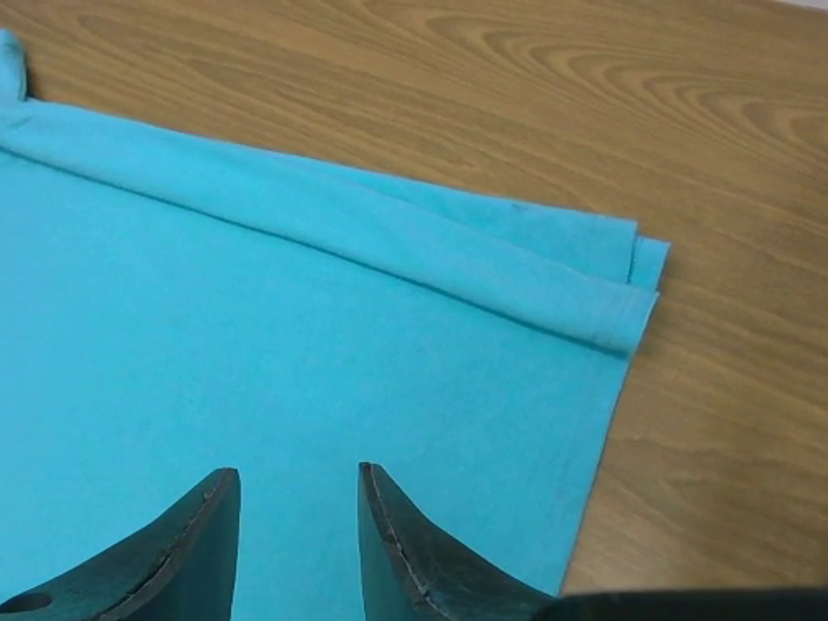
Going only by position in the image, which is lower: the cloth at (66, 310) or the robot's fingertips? The robot's fingertips.
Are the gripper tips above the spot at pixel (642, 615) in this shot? Yes.
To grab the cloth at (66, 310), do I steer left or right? Left.
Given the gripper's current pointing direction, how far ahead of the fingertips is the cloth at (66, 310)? 8.3 inches.
